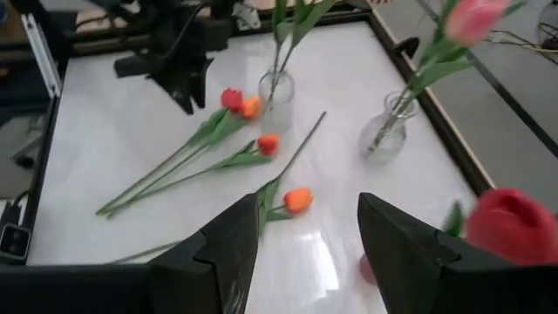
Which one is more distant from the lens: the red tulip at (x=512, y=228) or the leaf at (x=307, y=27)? the leaf
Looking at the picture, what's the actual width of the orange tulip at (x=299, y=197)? approx. 4.5 cm
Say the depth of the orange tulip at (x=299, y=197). approx. 44.3 cm
